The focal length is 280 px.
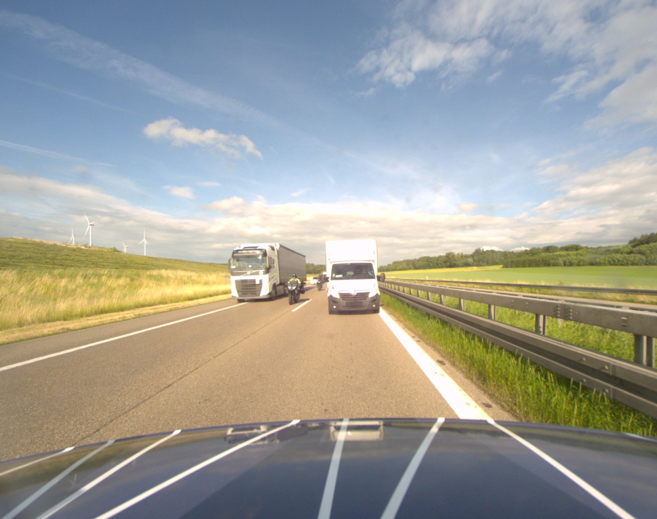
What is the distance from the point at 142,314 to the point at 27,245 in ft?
214

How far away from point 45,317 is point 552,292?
30405 mm

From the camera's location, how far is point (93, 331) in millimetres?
10443

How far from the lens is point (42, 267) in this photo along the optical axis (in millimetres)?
35049

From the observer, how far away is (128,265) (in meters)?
57.0

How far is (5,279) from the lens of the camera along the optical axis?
23.1m

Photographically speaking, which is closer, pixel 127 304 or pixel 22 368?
pixel 22 368

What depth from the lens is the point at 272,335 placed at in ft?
26.5

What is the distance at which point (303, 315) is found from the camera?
464 inches

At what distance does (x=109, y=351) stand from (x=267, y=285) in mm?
10666

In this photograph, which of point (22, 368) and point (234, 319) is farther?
point (234, 319)

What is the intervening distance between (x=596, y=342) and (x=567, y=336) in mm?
380

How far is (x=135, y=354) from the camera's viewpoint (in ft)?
21.9

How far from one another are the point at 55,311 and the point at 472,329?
1769 centimetres

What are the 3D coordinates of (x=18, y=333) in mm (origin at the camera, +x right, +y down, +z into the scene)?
(-10996, 2661, 10679)

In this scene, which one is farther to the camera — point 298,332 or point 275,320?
point 275,320

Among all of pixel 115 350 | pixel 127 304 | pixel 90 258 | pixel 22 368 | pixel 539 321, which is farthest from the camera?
pixel 90 258

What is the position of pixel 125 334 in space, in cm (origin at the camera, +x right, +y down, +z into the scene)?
(-655, 245, 951)

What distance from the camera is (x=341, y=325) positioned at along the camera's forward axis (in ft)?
30.1

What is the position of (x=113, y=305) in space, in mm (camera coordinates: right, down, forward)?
(-11652, 2522, 16055)

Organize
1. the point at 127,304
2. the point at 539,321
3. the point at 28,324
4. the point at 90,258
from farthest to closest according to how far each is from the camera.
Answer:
the point at 90,258
the point at 127,304
the point at 28,324
the point at 539,321

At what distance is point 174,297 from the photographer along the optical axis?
70.5 ft

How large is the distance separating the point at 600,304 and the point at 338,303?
14813 mm
